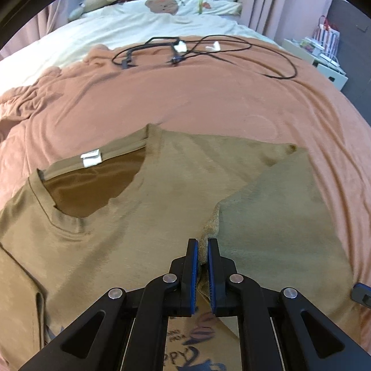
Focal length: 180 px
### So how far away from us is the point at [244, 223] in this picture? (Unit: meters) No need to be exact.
0.13 meters.

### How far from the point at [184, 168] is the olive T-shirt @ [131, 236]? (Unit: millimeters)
87 millimeters.

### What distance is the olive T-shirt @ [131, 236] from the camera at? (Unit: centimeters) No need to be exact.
15 centimeters.

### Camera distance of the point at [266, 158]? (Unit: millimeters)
190 millimeters.

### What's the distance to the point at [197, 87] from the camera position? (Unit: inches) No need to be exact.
9 inches.

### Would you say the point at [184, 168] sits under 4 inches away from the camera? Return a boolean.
False

